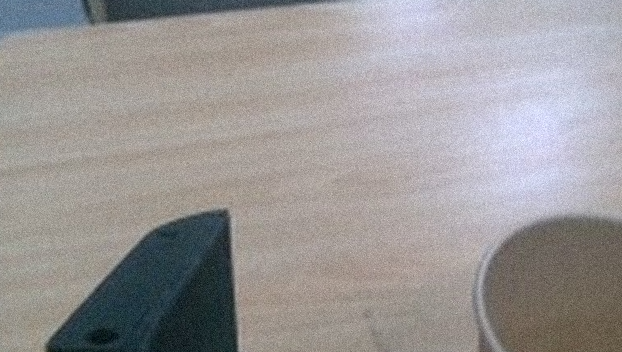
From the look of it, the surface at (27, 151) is 0.35 m from the camera.
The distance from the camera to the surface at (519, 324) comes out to 0.22 m.
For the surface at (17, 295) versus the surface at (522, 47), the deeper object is the surface at (522, 47).
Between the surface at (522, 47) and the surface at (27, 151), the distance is 0.29 m.
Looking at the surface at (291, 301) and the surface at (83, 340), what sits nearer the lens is the surface at (83, 340).
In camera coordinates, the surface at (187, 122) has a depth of 0.37 m.
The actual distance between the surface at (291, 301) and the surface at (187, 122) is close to 0.13 m.
